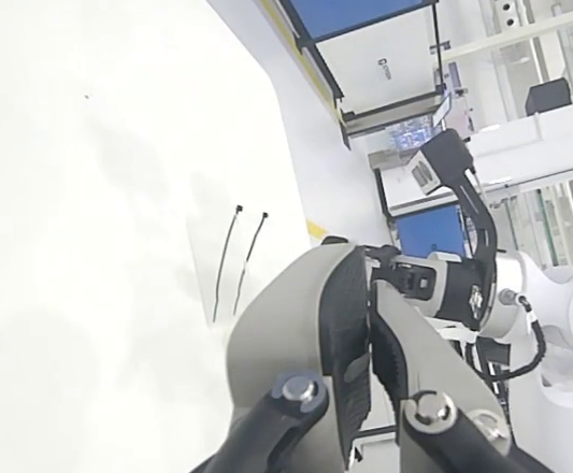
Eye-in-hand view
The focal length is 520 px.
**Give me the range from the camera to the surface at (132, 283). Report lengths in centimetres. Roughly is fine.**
Around 35cm.

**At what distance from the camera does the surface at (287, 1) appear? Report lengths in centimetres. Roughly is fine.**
Around 268cm.

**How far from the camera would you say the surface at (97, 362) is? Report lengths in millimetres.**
Around 299mm.

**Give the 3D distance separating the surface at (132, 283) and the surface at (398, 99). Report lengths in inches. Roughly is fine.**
Around 153in.

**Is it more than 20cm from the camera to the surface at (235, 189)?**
Yep.

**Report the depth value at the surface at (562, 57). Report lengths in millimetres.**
Around 4658mm.

